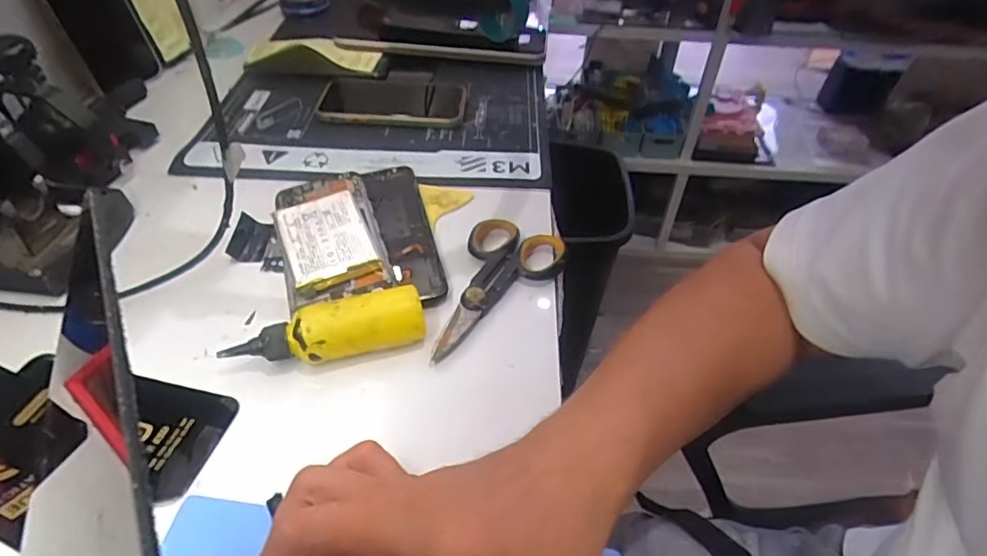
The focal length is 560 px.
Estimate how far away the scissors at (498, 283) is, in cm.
39.7
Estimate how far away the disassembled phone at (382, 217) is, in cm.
43.6
